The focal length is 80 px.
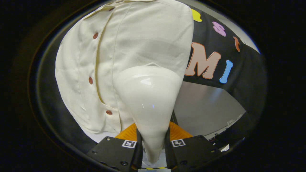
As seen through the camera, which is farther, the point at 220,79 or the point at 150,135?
the point at 220,79

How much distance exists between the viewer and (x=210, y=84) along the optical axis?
61.1 cm

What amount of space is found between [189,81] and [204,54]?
28.5 cm

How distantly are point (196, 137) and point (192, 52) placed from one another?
56.8cm

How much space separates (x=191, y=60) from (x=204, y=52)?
0.153 m

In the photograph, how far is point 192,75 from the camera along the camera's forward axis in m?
0.556

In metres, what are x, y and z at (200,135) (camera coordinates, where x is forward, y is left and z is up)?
(0.063, -0.055, -0.067)

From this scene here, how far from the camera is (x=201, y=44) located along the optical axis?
404 mm

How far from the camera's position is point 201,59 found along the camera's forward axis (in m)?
0.477

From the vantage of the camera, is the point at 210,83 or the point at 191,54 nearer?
the point at 191,54

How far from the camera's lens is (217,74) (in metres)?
0.547

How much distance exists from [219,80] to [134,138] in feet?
2.864

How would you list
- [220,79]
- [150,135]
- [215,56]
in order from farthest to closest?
1. [220,79]
2. [215,56]
3. [150,135]

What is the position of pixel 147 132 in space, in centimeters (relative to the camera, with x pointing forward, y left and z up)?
(8.9, 1.1, -7.1)

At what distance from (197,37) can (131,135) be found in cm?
67.5

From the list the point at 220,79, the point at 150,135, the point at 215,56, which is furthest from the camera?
the point at 220,79

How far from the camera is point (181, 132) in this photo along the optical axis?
86mm

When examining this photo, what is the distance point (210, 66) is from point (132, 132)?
0.704 metres

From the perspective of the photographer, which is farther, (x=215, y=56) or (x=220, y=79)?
(x=220, y=79)

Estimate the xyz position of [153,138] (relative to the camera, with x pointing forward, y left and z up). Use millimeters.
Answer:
(88, 3, -82)

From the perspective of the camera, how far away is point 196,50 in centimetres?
43.4

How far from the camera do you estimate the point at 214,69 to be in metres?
0.521

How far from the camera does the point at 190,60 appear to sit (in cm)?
48.6
